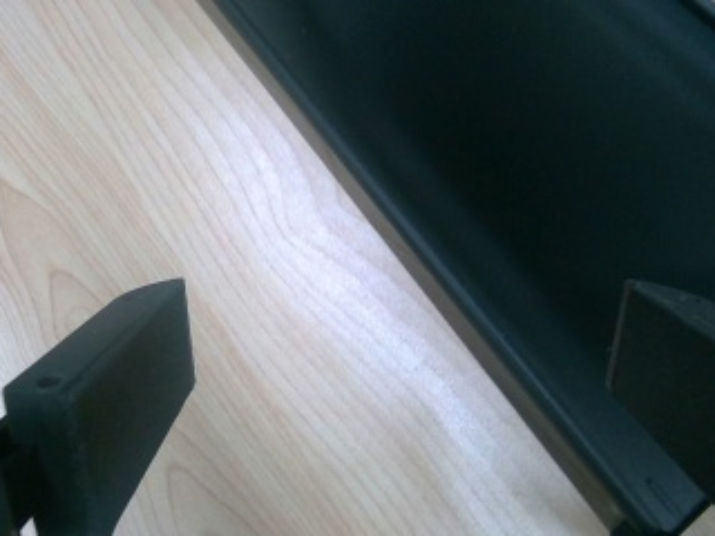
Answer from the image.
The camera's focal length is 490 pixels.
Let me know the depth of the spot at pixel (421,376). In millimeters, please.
224 mm

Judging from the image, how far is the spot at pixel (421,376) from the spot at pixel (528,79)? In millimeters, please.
165 mm

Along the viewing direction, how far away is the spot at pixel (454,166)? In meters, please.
0.24 m

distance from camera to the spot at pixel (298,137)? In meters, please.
0.27 m

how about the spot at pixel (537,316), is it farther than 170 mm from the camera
yep

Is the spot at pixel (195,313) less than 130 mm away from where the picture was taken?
nope

